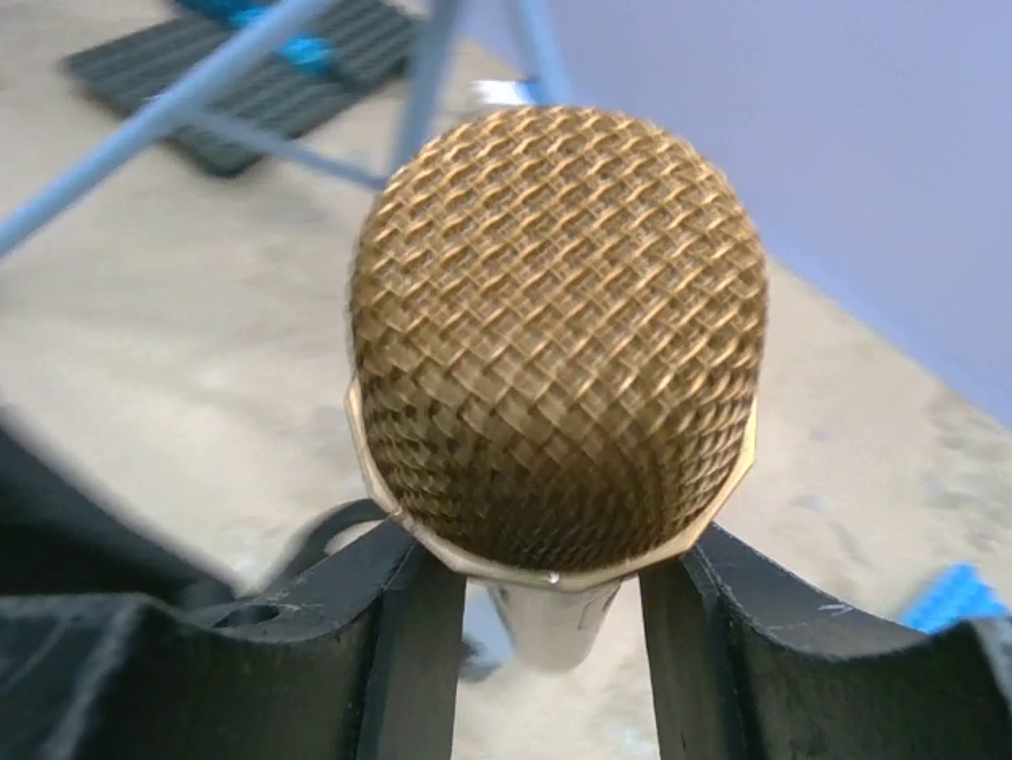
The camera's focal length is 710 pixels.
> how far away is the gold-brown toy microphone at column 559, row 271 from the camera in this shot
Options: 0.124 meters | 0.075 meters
0.075 meters
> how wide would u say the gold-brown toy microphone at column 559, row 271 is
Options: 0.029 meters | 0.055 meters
0.055 meters
